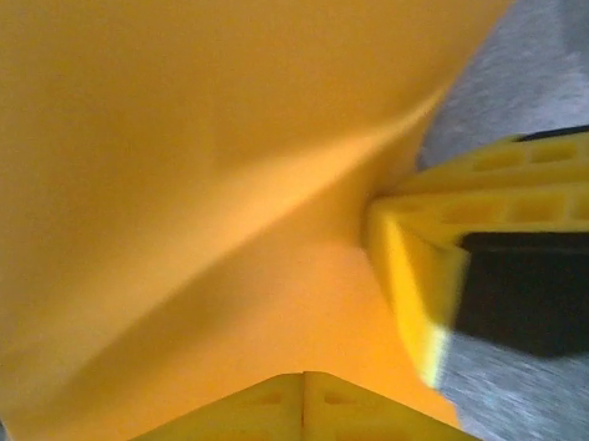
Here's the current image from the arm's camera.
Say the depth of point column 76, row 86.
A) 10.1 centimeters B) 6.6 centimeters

B) 6.6 centimeters

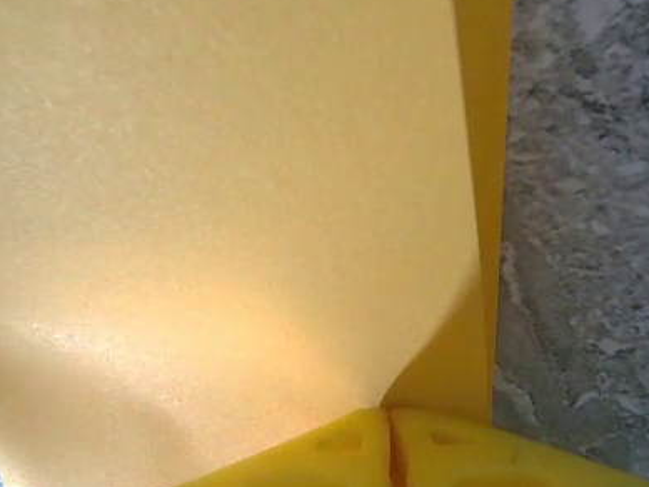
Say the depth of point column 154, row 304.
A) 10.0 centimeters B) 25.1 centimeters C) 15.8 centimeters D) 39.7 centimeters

A) 10.0 centimeters

